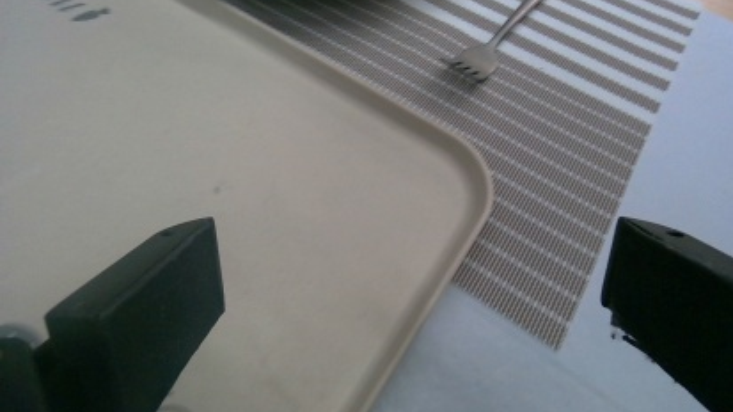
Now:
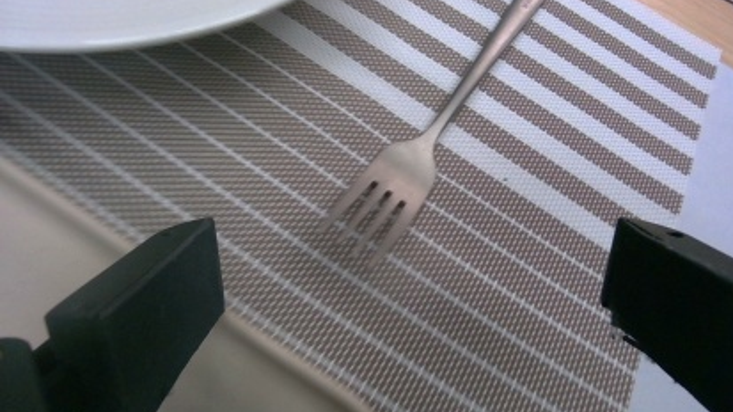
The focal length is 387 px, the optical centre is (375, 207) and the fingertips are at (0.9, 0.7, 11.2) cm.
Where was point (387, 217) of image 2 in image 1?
[469, 81]
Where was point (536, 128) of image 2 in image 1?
[561, 44]
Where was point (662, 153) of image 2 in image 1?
[654, 59]
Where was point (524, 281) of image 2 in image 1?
[556, 116]
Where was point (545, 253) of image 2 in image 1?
[570, 104]
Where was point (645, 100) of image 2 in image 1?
[641, 31]
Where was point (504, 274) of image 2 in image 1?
[543, 111]
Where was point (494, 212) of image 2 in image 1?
[534, 83]
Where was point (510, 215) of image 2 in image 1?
[545, 85]
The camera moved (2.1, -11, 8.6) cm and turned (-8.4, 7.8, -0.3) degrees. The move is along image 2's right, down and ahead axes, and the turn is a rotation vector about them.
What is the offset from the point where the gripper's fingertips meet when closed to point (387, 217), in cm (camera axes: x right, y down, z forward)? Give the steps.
In image 1: (469, 81)
Lens distortion: small
Corrected for the turn = (469, 81) rotated by (8.4, -7.8, 0.3) degrees = (419, 19)
Disparity in y = 19 - 217 = -198 px
Pixels from centre = 19 - 207 = -188 px
Depth = (focal length · move down - pixels from centre · move ahead) / disparity = (387 · (-11) - (-188) · 8.6) / (-198) = (-4257 - (-1616.8)) / (-198) = -2640.2 / (-198) = 13.3 cm
Right of the camera = (x - centre x) · depth / focal length = (387 - 375) · 13.3 / 387 = 0.4 cm
Down from the camera = (y - centre y) · depth / focal length = (217 - 207) · 13.3 / 387 = 0.3 cm
From the fingertips = (right, down, depth) - fingertips = (0.4, 0.3, 13.3) - (0.9, 0.7, 11.2) = (-0.5, -0.4, 2.1) cm
If I closed now, would that point be between the fingertips? no
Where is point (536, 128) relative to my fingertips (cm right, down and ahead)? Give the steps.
In image 1: (561, 44)
Lens distortion: small
Corrected for the turn = (561, 44) rotated by (8.4, -7.8, 0.3) degrees = (512, -15)
Disparity in y = -15 - 128 = -143 px
Pixels from centre = -15 - 207 = -222 px
Depth = (focal length · move down - pixels from centre · move ahead) / disparity = (387 · (-11) - (-222) · 8.6) / (-143) = (-4257 - (-1909.2)) / (-143) = -2347.8 / (-143) = 16.4 cm
Right of the camera = (x - centre x) · depth / focal length = (536 - 375) · 16.4 / 387 = 6.8 cm
Down from the camera = (y - centre y) · depth / focal length = (128 - 207) · 16.4 / 387 = -3.3 cm
From the fingertips = (right, down, depth) - fingertips = (6.8, -3.3, 16.4) - (0.9, 0.7, 11.2) = (5.9, -4.0, 5.2) cm
If I closed now, would that point be between the fingertips? no
